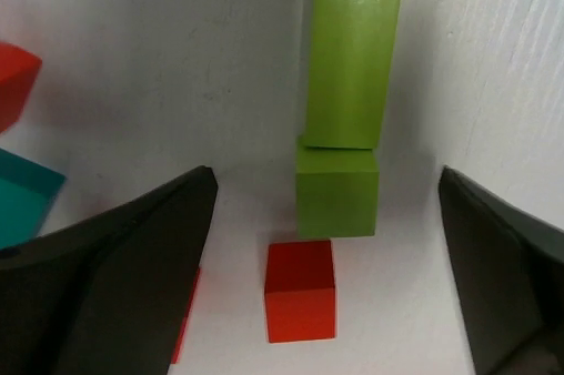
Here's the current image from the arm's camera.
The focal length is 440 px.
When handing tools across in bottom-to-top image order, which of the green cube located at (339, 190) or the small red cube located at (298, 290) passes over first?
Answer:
The small red cube.
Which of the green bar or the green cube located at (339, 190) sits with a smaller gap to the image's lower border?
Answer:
The green cube.
